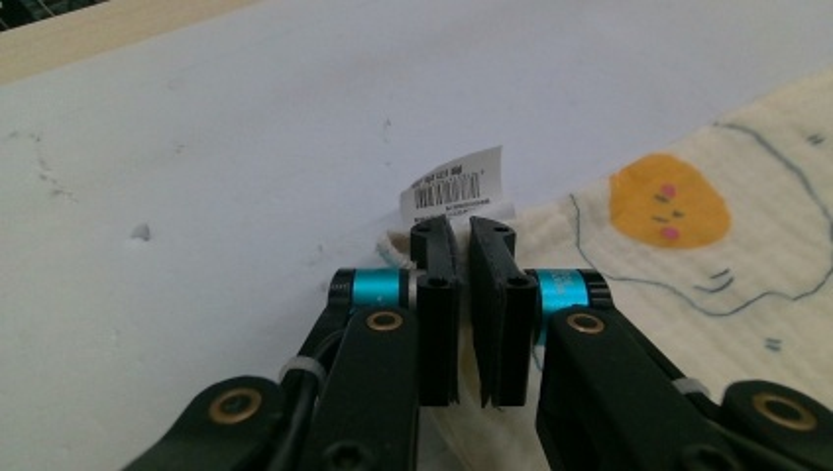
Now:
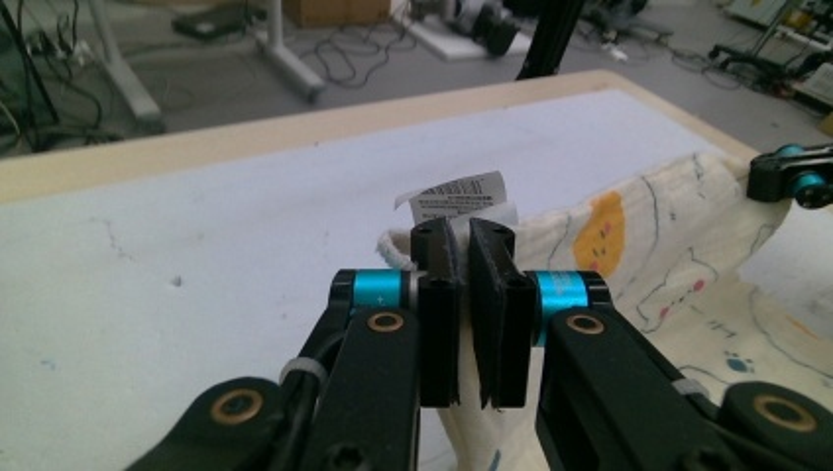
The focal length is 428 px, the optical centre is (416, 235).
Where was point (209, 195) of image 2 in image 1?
[189, 77]
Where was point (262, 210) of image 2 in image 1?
[273, 95]
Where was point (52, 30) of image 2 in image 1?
out of view
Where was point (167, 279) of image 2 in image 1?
[127, 231]
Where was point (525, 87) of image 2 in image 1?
out of view
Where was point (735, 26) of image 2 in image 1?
out of view
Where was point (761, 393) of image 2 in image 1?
on the gripper
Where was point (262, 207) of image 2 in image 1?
[273, 88]
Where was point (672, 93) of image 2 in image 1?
out of view
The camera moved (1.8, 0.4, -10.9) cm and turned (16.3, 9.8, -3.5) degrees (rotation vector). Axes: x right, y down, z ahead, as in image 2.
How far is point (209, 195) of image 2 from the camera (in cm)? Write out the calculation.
Match in image 1: (189, 77)
Lens distortion: small
Without the rotation = (189, 77) rotated by (-16.3, -9.8, 3.5) degrees = (113, 180)
Parallax in x = 113 - 209 = -96 px
Pixels from centre = 113 - 416 = -303 px
Depth = (focal length * move right - pixels from centre * move ahead) / parallax = (428 * 1.8 - (-303) * (-10.9)) / (-96) = (770.4 - 3302.7) / (-96) = -2532.3 / (-96) = 26.4 cm
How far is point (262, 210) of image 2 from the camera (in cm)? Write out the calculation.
Match in image 1: (273, 95)
Lens distortion: small
Without the rotation = (273, 95) rotated by (-16.3, -9.8, 3.5) degrees = (202, 206)
Parallax in x = 202 - 262 = -60 px
Pixels from centre = 202 - 416 = -214 px
Depth = (focal length * move right - pixels from centre * move ahead) / parallax = (428 * 1.8 - (-214) * (-10.9)) / (-60) = (770.4 - 2332.6) / (-60) = -1562.2 / (-60) = 26.0 cm
